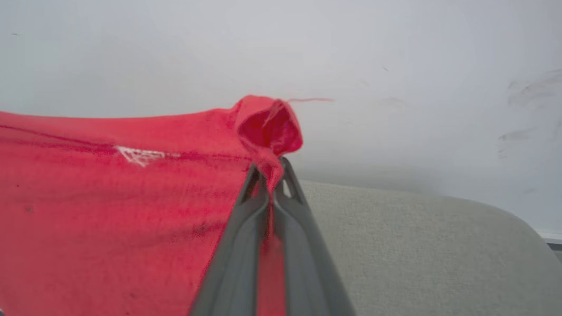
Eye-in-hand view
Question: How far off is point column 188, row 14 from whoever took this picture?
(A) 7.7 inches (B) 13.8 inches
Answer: B

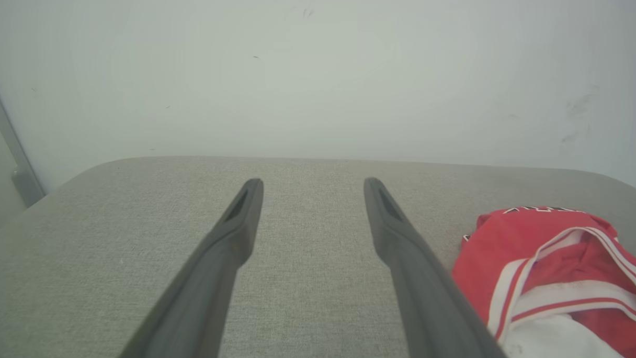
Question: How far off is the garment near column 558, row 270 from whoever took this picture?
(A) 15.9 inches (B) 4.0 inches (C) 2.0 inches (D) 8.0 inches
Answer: D

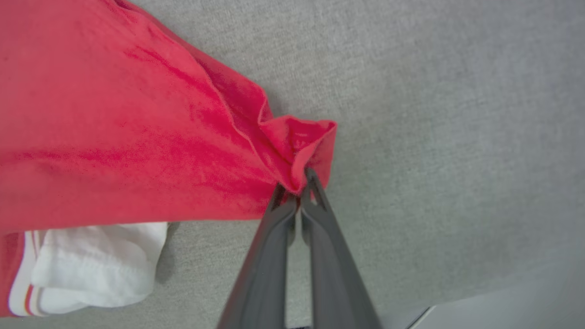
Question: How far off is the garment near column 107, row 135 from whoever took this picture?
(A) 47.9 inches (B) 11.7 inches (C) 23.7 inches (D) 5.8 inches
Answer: D

